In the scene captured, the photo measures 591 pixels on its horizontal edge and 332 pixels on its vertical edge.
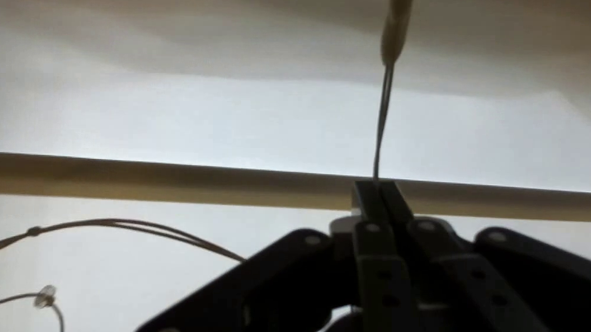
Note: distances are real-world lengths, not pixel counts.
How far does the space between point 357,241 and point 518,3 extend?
29.7cm

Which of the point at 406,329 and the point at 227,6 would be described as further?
the point at 227,6

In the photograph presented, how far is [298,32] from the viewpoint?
290 mm

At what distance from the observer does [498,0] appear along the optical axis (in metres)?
0.322

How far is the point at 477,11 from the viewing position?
0.320m

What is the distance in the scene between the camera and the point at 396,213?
139mm

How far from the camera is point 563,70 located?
0.355 meters

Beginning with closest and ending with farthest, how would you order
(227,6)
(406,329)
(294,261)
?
(406,329) < (294,261) < (227,6)

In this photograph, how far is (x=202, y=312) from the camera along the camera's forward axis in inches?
3.67

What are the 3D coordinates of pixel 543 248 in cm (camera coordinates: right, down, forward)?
(6.6, 2.2, 11.5)

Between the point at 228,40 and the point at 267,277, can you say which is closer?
the point at 267,277

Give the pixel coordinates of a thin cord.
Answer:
(384, 111)

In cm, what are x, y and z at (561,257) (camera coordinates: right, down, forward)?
(6.8, 2.3, 11.1)

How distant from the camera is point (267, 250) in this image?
0.117 metres

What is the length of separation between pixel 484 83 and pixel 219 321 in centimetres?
31.3

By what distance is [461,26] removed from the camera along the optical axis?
320 millimetres

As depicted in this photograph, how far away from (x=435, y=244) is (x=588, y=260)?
0.123 ft

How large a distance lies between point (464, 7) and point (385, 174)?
0.138 meters
